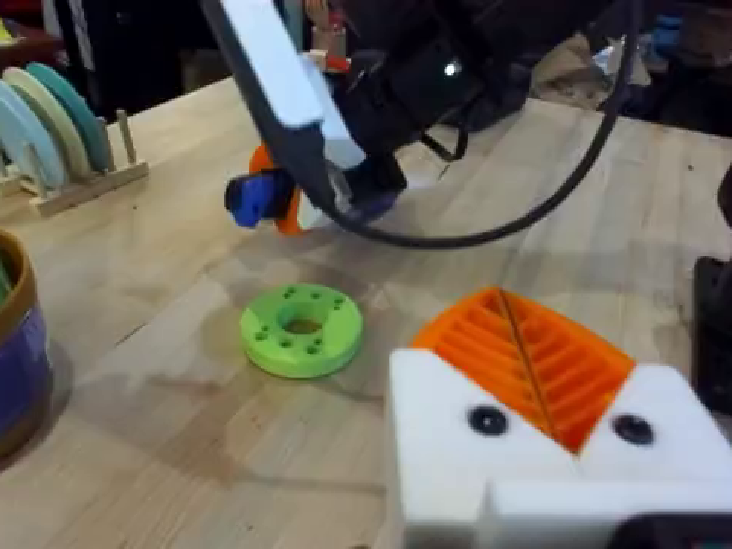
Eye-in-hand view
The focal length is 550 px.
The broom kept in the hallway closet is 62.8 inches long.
Prompt: Kindly provide the distance between the table at pixel (165, 290) and the plate rack at pixel (72, 197). In cm, please.
Response: approx. 18.1 cm

Prompt: does the table at pixel (165, 290) exceed 60 cm in distance from the camera
(yes/no)
Response: no

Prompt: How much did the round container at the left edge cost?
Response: I can't tell its price from the photo.

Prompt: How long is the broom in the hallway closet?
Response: The broom is 62.8 inches long.

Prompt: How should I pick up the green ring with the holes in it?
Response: Grip it gently by its outer edge and lift it straight up off the table.

Prompt: Find how much deeper the plate rack at pixel (72, 197) is than the lime-green disc at pixel (301, 330) in this image. In cm, please.
Response: approx. 13.2 cm

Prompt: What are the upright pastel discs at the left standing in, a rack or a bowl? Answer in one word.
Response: Rack

